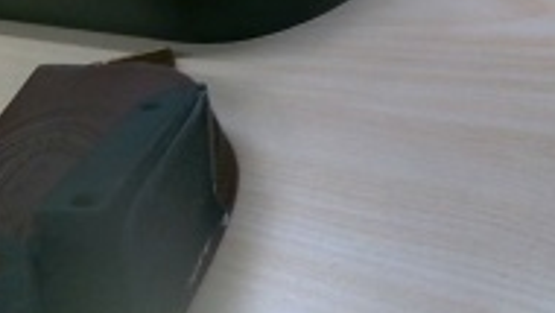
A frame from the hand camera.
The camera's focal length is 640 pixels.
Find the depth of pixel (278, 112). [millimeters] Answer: 213 mm, roughly.
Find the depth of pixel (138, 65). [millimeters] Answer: 211 mm, roughly.
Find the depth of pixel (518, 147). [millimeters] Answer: 176 mm, roughly.
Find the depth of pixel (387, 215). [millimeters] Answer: 180 mm, roughly.
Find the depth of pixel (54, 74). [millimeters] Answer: 222 mm, roughly.
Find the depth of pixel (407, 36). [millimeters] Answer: 212 mm, roughly.
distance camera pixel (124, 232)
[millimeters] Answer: 74 mm from the camera.
